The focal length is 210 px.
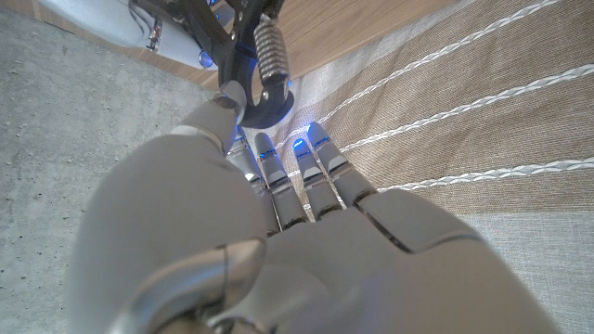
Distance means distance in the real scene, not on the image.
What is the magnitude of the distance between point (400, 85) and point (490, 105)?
0.146 m

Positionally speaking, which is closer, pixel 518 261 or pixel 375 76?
pixel 518 261

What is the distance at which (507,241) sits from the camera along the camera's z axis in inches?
11.54

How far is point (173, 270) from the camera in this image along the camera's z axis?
44 mm

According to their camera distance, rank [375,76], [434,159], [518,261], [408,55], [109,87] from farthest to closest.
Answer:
[109,87], [375,76], [408,55], [434,159], [518,261]

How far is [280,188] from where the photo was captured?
118mm

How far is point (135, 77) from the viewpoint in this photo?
57.6cm

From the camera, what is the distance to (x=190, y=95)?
67.6cm

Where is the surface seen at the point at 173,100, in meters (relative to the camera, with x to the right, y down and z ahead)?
(-0.367, -0.201, 0.639)

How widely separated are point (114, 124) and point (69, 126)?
0.082 m

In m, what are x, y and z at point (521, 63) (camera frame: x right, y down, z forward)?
(0.330, -0.144, 0.301)

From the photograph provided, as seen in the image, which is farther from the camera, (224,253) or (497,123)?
(497,123)

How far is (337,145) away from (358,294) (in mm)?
483

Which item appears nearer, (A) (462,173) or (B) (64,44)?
(A) (462,173)

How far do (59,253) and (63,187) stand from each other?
0.135 metres

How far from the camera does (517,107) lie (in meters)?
0.299

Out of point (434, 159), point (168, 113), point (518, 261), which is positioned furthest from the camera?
point (168, 113)

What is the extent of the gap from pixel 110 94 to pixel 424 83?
73.3cm

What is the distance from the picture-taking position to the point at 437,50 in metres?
0.379

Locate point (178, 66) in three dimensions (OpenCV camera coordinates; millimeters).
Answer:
(-325, -277, 593)

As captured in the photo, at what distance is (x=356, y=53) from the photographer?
1.667ft

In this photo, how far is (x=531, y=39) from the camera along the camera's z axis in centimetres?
29.7

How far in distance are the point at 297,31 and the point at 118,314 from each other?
0.504m
